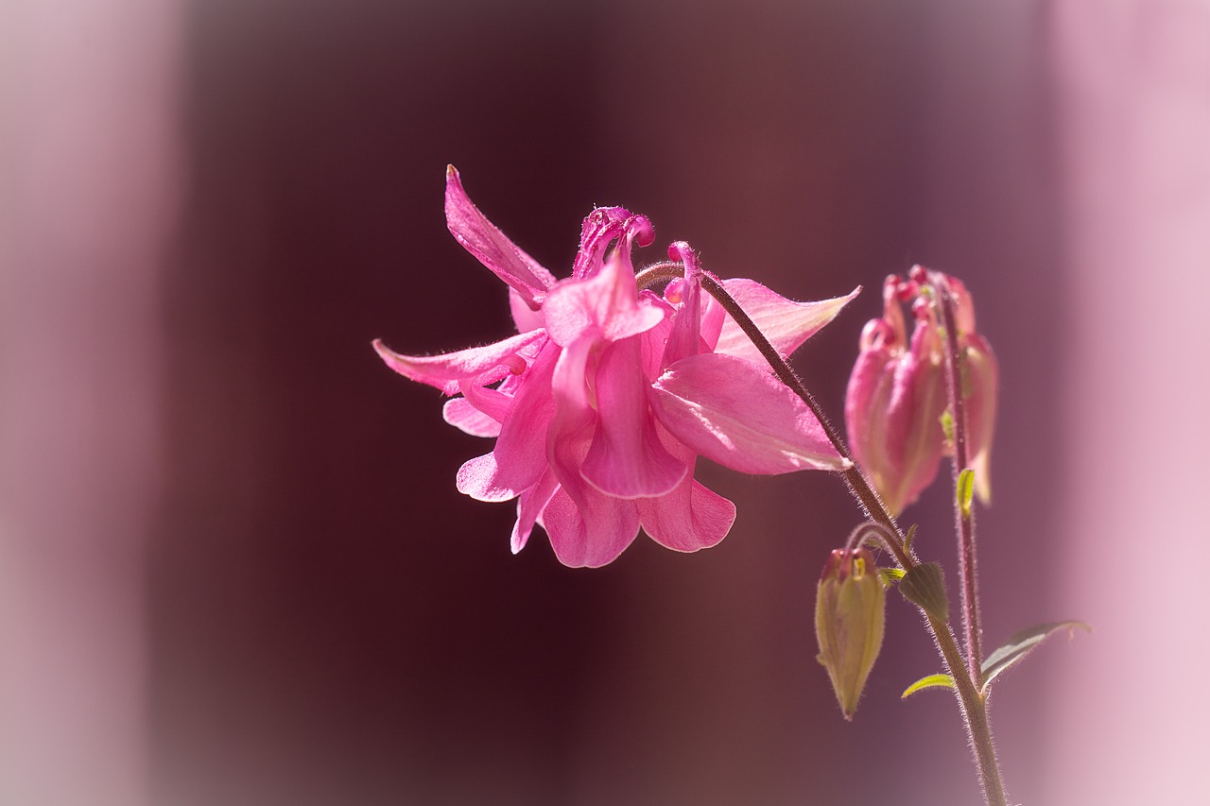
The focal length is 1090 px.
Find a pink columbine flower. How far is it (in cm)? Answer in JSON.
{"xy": [617, 392], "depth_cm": 11.6}
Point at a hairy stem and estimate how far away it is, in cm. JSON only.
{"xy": [889, 533], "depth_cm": 12.4}
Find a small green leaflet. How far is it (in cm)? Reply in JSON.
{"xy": [1025, 647], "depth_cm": 13.2}
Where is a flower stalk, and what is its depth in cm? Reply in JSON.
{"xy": [959, 468], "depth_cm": 15.7}
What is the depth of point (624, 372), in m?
0.116
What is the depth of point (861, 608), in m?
0.126
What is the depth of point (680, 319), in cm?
12.1
